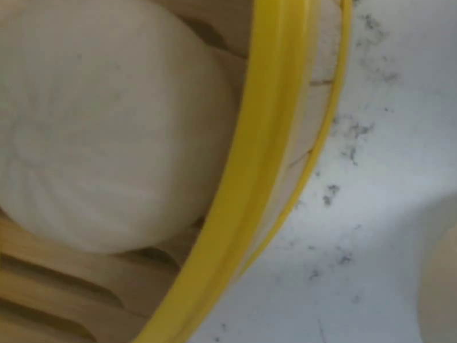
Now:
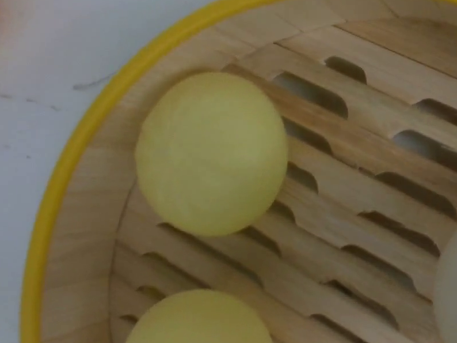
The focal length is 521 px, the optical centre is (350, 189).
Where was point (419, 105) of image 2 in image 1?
out of view
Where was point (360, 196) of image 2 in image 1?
out of view
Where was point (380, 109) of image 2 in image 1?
out of view
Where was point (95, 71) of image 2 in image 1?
out of view
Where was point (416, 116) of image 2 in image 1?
out of view
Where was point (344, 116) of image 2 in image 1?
out of view
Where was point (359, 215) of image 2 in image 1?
out of view
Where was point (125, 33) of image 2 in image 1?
out of view
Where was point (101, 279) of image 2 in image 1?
out of view
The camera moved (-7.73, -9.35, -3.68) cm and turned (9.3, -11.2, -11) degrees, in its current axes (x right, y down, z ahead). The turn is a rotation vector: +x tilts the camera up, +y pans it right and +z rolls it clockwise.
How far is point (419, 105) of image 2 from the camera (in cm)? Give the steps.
Match in image 1: out of view, so can't triangulate
Depth ≈ 18.1 cm
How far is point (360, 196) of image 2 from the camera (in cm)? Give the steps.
Match in image 1: out of view, so can't triangulate
Depth ≈ 18.6 cm
